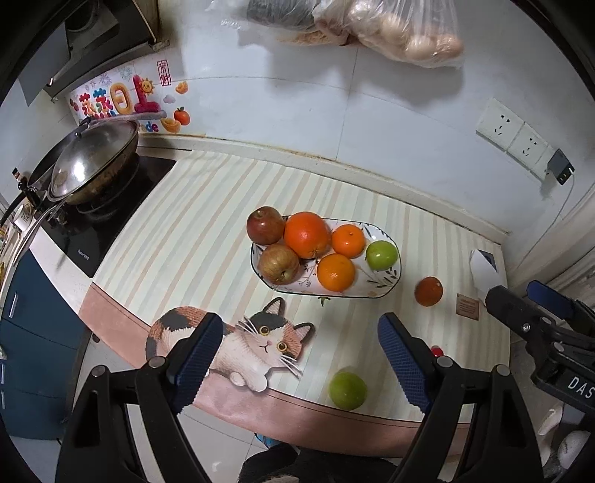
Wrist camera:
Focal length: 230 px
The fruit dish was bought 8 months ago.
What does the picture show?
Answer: A kitchen counter with a striped cat-design mat, a dish of fruit, a few loose items, and a lidded pan on a stove to the left, with black grippers in the foreground.
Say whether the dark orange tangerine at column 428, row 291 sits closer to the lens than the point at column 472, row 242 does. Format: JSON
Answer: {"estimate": true}
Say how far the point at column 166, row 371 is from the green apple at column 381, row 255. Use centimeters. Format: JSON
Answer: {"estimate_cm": 37}
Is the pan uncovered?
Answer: No, the pan on the stove has a lid on it.
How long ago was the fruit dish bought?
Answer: The fruit dish was bought 8 months ago.
